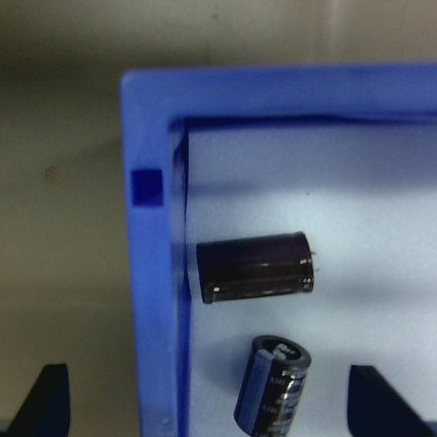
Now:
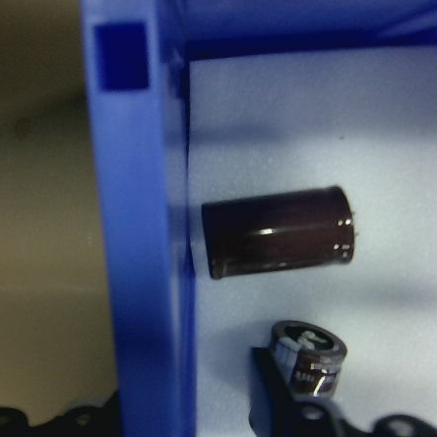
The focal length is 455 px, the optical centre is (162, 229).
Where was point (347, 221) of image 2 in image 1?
[308, 260]
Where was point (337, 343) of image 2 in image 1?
[303, 353]
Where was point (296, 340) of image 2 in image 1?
[271, 351]
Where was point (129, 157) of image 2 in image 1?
[153, 247]
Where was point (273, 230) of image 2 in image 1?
[251, 268]
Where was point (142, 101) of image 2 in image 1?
[158, 213]
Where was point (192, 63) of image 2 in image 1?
[190, 134]
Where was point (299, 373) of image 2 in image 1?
[273, 378]
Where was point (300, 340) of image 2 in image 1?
[274, 351]
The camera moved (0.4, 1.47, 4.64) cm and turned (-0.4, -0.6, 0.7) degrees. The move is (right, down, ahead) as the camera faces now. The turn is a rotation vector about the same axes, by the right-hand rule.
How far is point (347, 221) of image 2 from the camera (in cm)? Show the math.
Same point in image 1: (308, 260)
Lens distortion: small
With the camera's turn undone = (308, 260) rotated by (0.4, 0.6, -0.7) degrees = (314, 255)
Shift in y = 255 - 221 = 34 px
Pixels from centre = 255 - 229 = 26 px
Depth = (focal length · move down - pixels from centre · move ahead) / shift = (455 · 1.47 - 26 · 4.64) / 34 = (668.85 - 120.64) / 34 = 548.21 / 34 = 16.1 cm
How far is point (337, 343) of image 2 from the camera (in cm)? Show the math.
Same point in image 1: (303, 353)
Lens distortion: small
With the camera's turn undone = (303, 353) rotated by (0.4, 0.6, -0.7) degrees = (309, 348)
Shift in x = 309 - 337 = -28 px
Pixels from centre = 309 - 162 = 147 px
Depth = (focal length · move right - pixels from centre · move ahead) / shift = (455 · 0.4 - 147 · 4.64) / (-28) = (182 - 682.08) / (-28) = -500.08 / (-28) = 17.9 cm
